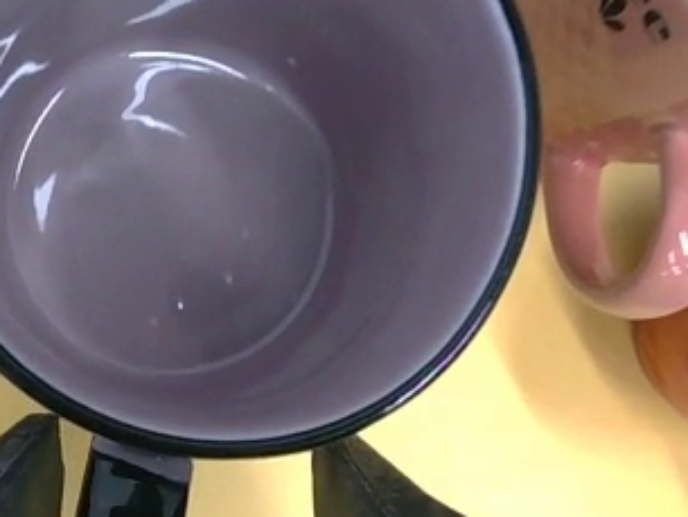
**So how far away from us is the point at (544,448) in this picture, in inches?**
8.7 inches.

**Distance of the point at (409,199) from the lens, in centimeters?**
13.4 centimeters.

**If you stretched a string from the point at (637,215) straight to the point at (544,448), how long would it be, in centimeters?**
6.2 centimeters.

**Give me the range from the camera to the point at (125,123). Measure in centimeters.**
14.3 centimeters.

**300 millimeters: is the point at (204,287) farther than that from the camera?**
No.

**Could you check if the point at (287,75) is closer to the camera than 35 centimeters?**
Yes.

